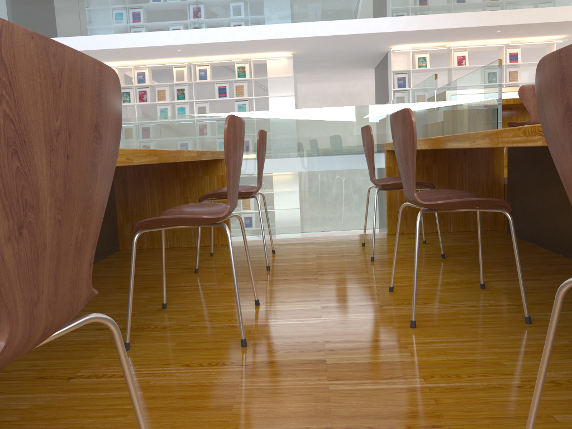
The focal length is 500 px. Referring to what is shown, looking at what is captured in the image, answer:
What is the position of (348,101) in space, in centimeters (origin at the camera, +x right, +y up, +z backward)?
(163, 294, -1295)

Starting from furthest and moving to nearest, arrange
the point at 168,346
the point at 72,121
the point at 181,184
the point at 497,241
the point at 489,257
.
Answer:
the point at 181,184 → the point at 497,241 → the point at 489,257 → the point at 168,346 → the point at 72,121

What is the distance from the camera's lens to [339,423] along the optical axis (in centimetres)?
105

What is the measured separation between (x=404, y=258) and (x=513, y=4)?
6687mm

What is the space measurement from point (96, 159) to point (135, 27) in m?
8.07

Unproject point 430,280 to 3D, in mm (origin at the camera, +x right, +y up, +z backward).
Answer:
(620, -282, -2126)

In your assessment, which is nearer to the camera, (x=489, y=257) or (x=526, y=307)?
(x=526, y=307)

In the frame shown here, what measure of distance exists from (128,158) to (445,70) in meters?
8.60

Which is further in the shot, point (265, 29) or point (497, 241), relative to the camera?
point (265, 29)

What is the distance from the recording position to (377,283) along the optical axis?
2.12m

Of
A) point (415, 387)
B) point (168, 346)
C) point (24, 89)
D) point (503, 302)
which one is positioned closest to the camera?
point (24, 89)

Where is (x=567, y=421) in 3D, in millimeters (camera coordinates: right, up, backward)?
(574, -421, -1008)

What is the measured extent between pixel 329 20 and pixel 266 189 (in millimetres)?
5309

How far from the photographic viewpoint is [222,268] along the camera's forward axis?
8.32ft

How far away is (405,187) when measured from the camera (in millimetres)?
1755

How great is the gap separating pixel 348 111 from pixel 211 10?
265 cm

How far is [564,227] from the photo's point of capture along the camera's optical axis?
7.93 ft

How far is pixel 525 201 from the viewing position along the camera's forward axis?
112 inches

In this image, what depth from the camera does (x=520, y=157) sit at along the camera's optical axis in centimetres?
288

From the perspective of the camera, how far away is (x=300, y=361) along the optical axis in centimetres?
136

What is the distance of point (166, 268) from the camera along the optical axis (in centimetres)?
260

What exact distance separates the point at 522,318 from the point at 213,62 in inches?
320
